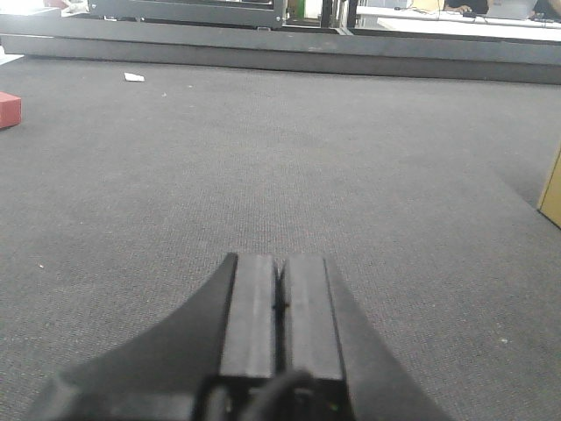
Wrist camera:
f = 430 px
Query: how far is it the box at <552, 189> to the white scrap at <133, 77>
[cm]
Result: About 66.0 centimetres.
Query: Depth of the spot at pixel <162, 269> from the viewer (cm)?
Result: About 32.0 centimetres.
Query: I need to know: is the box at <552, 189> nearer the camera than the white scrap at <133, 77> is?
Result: Yes.
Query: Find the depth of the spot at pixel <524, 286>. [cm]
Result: About 32.9 centimetres.
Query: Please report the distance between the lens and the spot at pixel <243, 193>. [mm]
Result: About 433 millimetres.
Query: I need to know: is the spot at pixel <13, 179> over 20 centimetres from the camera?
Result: Yes.
